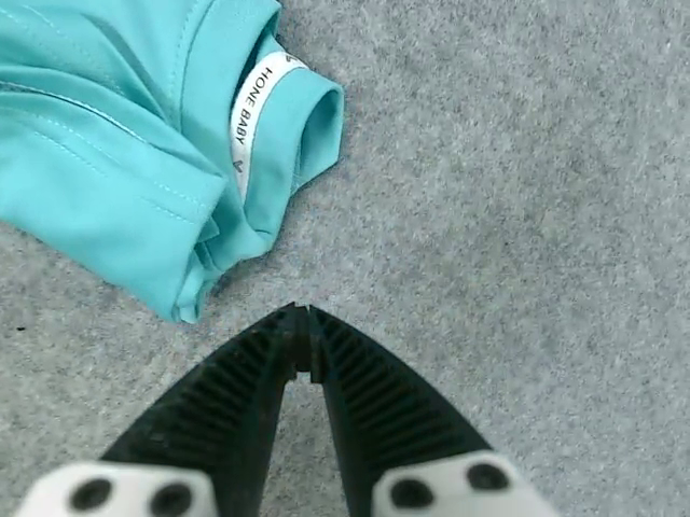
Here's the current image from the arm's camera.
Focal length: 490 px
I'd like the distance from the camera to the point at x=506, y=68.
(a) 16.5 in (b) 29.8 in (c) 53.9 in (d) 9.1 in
d
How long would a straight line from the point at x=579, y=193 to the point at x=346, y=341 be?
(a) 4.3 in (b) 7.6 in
b
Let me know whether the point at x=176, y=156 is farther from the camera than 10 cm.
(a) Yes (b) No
a
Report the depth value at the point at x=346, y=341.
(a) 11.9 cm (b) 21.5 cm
a
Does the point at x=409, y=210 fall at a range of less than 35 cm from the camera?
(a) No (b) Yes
b
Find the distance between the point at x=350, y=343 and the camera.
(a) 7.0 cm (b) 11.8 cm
b
